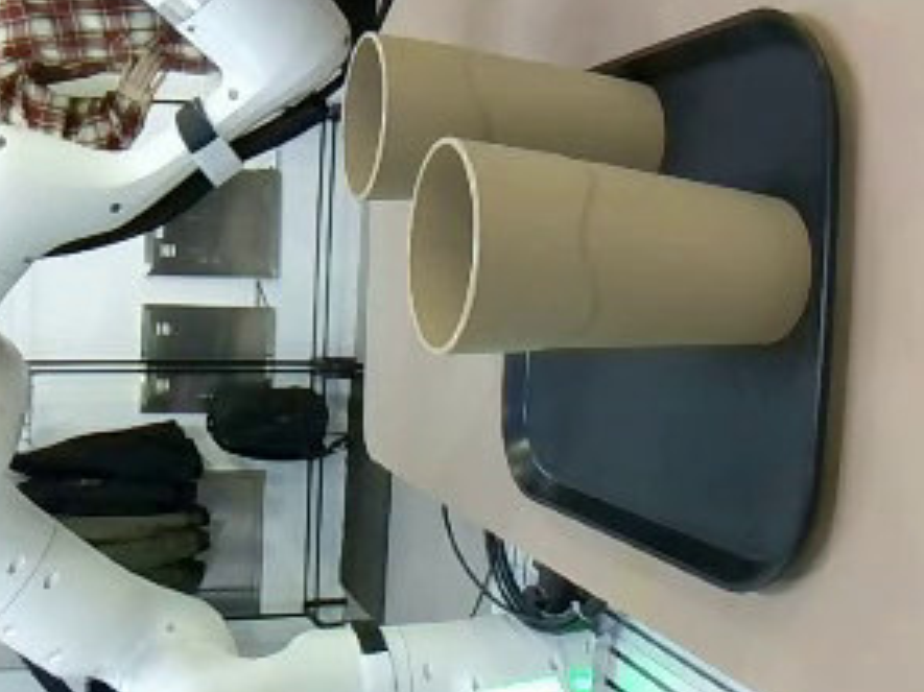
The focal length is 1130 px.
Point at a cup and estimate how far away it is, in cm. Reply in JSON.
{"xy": [534, 252], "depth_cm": 40.7}
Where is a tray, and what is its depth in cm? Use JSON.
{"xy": [681, 449], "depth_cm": 56.4}
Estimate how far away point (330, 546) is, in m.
4.48
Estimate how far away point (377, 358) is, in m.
1.12
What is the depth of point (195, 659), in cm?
98.5
